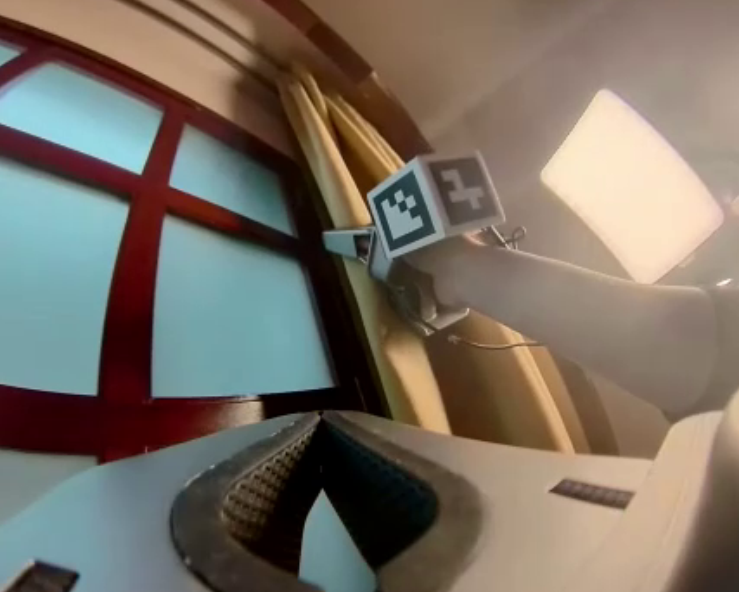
Give me the depth of point column 182, row 388. A rough figure will do. Tell me briefly.
0.19 m.
If I'm looking through this camera, how far away is point column 192, row 236? A rough figure will do. Answer in a sentence.
That's 0.27 m.
Check which of point column 94, row 371 and point column 409, row 272 is farther from the camera. Tell me briefly.
Farther: point column 409, row 272
Quick check: how far is point column 92, row 212 from point column 146, row 364? A rough figure will do. Answer in a sentence.
My estimate is 0.18 m.
Camera-to-point column 92, row 212 range? A rough figure will do. Answer in a sentence.
It's about 0.17 m away.
